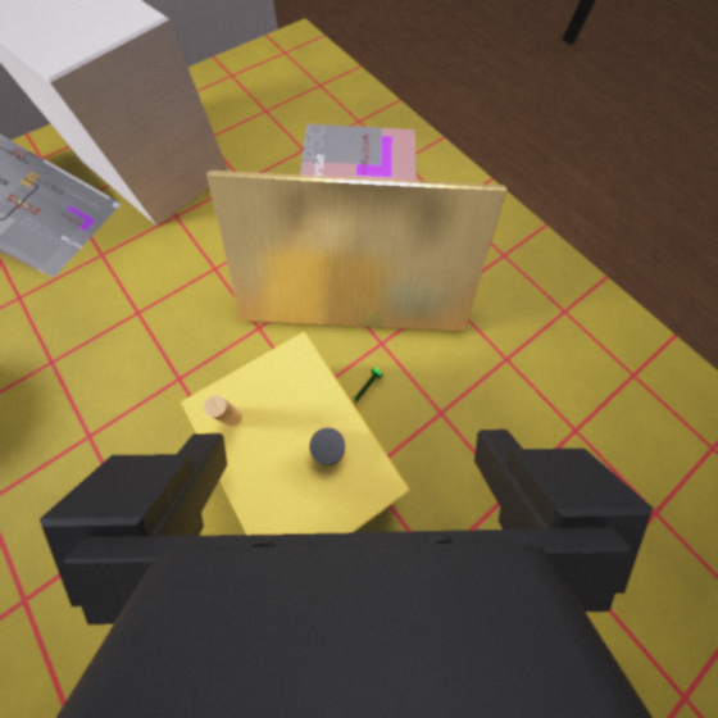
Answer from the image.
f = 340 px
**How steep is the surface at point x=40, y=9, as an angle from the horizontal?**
Around 0 degrees

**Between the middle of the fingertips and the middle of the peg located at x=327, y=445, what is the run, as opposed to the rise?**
Around 0.9 cm

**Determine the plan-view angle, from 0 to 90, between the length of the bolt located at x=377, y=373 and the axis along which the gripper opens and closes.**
Around 51 degrees

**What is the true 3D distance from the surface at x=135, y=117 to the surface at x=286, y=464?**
Around 18.7 cm

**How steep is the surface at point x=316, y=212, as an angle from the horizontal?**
Around 61 degrees

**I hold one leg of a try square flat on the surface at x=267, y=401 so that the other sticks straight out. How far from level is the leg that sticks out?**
Around 90 degrees

